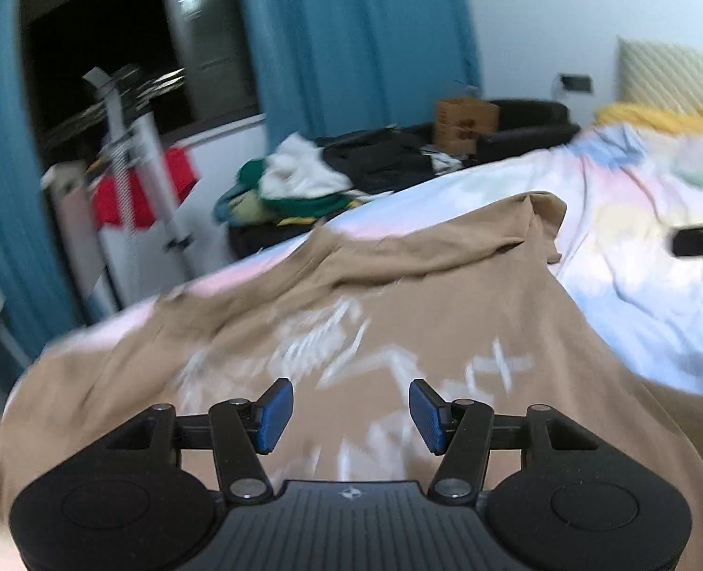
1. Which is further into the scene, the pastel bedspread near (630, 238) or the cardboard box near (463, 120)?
The cardboard box.
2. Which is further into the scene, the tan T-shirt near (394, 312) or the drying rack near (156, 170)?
The drying rack.
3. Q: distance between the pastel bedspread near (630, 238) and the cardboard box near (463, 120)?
Roughly 142.2 cm.
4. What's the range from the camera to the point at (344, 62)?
About 145.5 cm from the camera.
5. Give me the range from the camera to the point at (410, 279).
The camera is 36.7 cm from the point at (410, 279).
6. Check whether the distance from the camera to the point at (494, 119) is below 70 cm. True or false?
false
